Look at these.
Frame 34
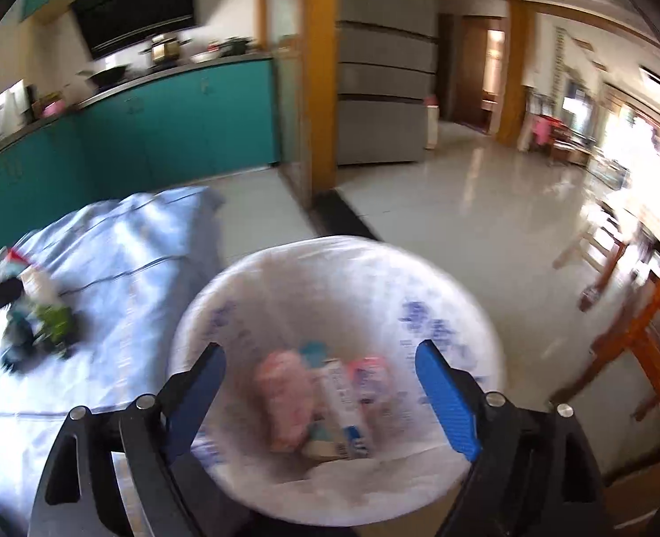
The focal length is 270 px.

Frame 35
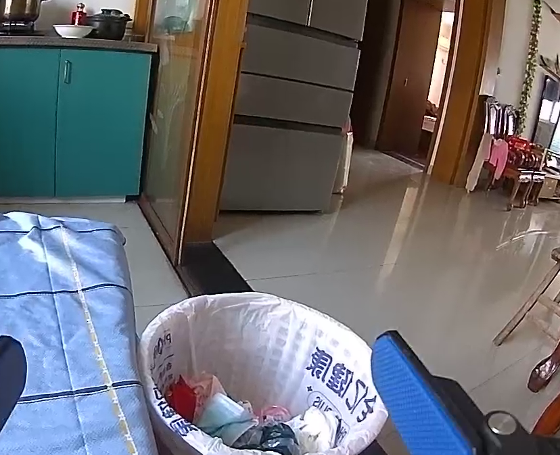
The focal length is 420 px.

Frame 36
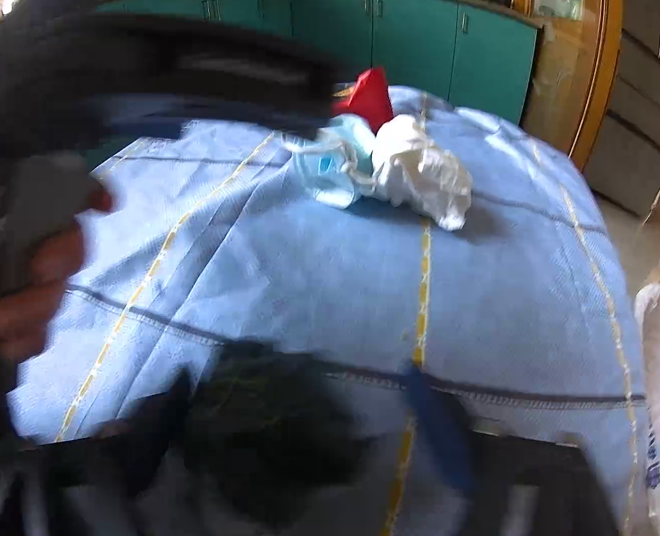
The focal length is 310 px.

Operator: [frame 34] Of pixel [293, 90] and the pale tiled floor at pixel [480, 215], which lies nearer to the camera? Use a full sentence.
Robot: Out of pixel [293, 90] and the pale tiled floor at pixel [480, 215], closest to the camera is pixel [293, 90].
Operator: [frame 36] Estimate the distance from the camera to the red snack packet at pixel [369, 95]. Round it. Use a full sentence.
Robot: The camera sees the red snack packet at pixel [369, 95] at a depth of 21 cm.
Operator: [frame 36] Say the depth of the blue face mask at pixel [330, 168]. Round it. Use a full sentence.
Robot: The z-distance from the camera to the blue face mask at pixel [330, 168] is 19 cm.
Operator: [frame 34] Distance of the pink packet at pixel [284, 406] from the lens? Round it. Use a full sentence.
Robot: The depth of the pink packet at pixel [284, 406] is 26 cm.
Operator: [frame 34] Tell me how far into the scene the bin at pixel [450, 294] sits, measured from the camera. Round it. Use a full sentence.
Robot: Looking through the camera, the bin at pixel [450, 294] is about 26 cm away.
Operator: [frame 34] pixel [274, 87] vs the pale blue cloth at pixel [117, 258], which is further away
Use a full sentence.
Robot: Ranking pixel [274, 87] and the pale blue cloth at pixel [117, 258] by depth, the farther comes out as pixel [274, 87].
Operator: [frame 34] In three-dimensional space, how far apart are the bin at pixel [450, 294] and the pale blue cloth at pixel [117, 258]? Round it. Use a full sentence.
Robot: distance from the bin at pixel [450, 294] to the pale blue cloth at pixel [117, 258] is roughly 39 cm
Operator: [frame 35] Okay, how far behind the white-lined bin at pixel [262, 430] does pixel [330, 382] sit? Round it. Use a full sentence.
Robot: The additional distance from the camera to pixel [330, 382], beyond the white-lined bin at pixel [262, 430], is 9 cm.
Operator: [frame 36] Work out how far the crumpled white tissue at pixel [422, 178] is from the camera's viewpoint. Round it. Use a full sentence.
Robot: Along the camera's viewing axis, the crumpled white tissue at pixel [422, 178] is 17 cm out.
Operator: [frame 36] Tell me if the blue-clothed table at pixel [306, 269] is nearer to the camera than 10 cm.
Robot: Nope.
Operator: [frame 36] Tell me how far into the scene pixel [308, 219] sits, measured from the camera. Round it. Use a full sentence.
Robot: From the lens, pixel [308, 219] is about 20 cm away.
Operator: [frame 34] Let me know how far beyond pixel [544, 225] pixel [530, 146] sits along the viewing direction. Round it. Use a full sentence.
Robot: Relative to the camera, pixel [530, 146] is deeper than pixel [544, 225] by 139 cm.
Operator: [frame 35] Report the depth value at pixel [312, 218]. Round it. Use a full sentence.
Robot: The estimated depth of pixel [312, 218] from the camera is 231 cm.
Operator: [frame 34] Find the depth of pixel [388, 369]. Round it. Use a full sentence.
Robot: The camera depth at pixel [388, 369] is 33 cm.
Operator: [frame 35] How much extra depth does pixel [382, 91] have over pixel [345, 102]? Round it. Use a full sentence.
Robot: How much farther pixel [382, 91] is than pixel [345, 102] from the camera: 256 cm.
